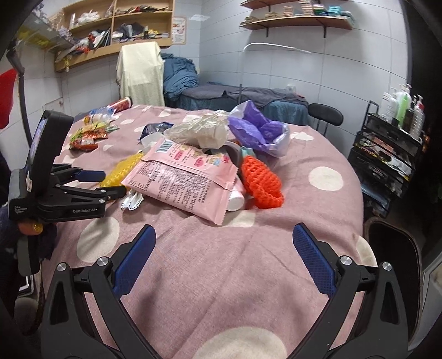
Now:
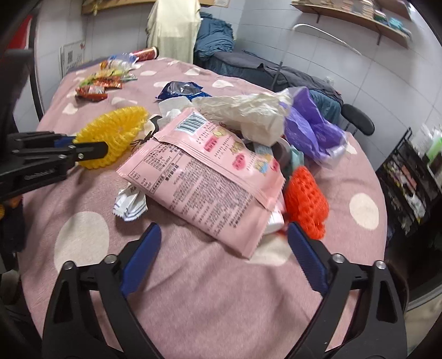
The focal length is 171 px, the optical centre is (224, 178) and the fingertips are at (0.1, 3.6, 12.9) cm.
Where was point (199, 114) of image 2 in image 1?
[169, 140]
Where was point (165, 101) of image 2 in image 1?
[145, 138]
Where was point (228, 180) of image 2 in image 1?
[192, 174]
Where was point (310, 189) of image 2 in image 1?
[252, 166]
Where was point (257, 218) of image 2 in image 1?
[220, 195]
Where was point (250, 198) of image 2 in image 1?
[210, 182]
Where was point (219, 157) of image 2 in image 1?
[185, 162]
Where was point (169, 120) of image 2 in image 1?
[150, 148]
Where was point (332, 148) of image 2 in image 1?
[276, 138]
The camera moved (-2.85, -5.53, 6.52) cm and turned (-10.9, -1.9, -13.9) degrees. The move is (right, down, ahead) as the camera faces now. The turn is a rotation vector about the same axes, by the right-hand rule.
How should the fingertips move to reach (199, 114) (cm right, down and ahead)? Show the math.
Match in image 1: (169, 140)
Lens distortion: small
Corrected for the turn = (169, 140) rotated by (10.9, 1.9, 13.9) degrees = (187, 92)
Disparity in y = 92 − 114 = -22 px
Pixels from centre = 92 − 178 = -86 px
Depth = (focal length × move down − pixels from centre × move ahead) / disparity = (171 × (-5.53) − (-86) × 6.52) / (-22) = (-945.63 − (-560.72)) / (-22) = -384.91 / (-22) = 17.5 cm
Right of the camera ≈ -2.6 cm
Down from the camera ≈ -7.0 cm
Offset = (right, down, depth) − fingertips = (-2.6, -7.0, 17.5) − (0.1, 3.6, 12.9) = (-2.7, -10.6, 4.6) cm
Between the fingers? no
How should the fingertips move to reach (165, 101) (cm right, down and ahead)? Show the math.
Match in image 1: (145, 138)
Lens distortion: significant, but it mostly cancels in the depth
Corrected for the turn = (145, 138) rotated by (10.9, 1.9, 13.9) degrees = (163, 84)
Disparity in y = 84 − 101 = -17 px
Pixels from centre = 84 − 178 = -94 px
Depth = (focal length × move down − pixels from centre × move ahead) / disparity = (171 × (-5.53) − (-94) × 6.52) / (-17) = (-945.63 − (-612.88)) / (-17) = -332.75 / (-17) = 19.6 cm
Right of the camera ≈ -7.7 cm
Down from the camera ≈ -10.0 cm
Offset = (right, down, depth) − fingertips = (-7.7, -10.0, 19.6) − (0.1, 3.6, 12.9) = (-7.8, -13.6, 6.7) cm
Between the fingers? no
